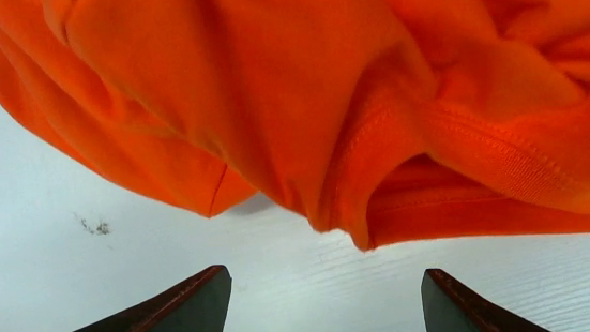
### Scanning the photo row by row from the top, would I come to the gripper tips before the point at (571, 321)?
yes

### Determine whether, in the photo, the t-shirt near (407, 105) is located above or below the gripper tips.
above

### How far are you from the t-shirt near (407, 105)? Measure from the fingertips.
65mm

